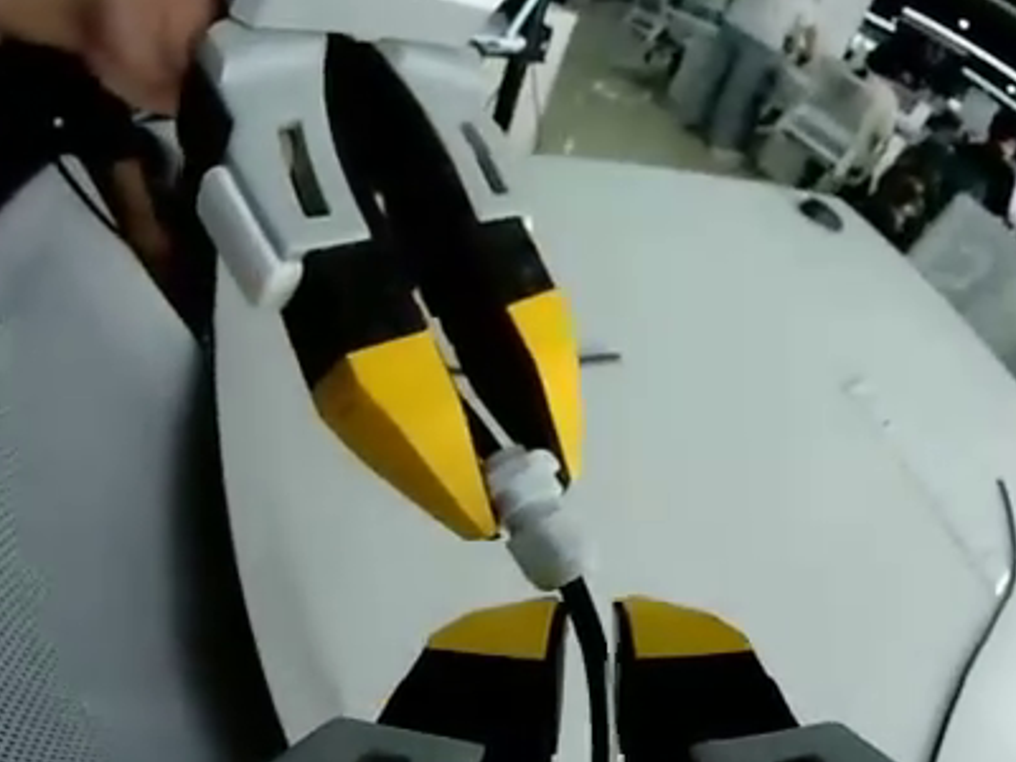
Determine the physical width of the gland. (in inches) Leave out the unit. 0.6
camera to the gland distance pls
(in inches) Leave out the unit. 4.2
